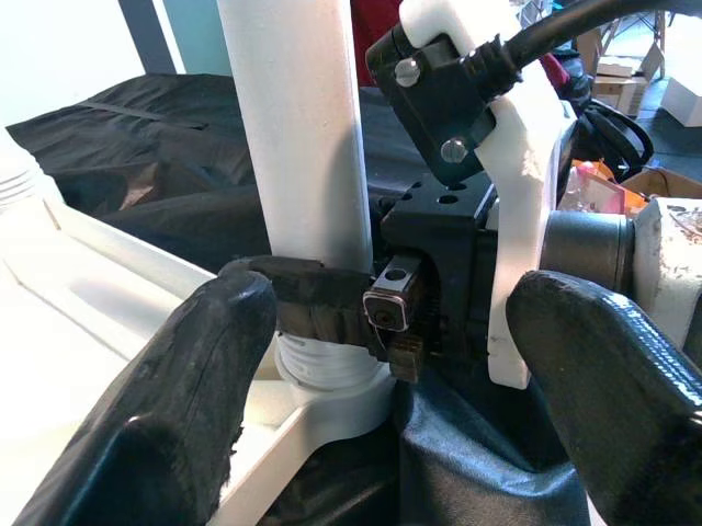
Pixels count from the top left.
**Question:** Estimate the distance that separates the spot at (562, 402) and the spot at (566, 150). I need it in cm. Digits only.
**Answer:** 6.3

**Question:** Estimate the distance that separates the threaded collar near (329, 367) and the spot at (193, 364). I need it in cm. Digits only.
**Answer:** 10.4

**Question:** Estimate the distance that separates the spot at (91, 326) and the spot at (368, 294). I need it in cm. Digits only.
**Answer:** 18.9

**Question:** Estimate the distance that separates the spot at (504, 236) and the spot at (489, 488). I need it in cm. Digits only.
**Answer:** 7.7

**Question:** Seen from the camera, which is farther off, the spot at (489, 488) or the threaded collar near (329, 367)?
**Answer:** threaded collar near (329, 367)

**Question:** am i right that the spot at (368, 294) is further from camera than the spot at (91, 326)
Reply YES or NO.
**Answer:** NO

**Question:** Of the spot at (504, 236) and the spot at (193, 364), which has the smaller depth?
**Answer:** spot at (193, 364)

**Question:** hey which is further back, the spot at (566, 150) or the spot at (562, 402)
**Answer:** spot at (566, 150)

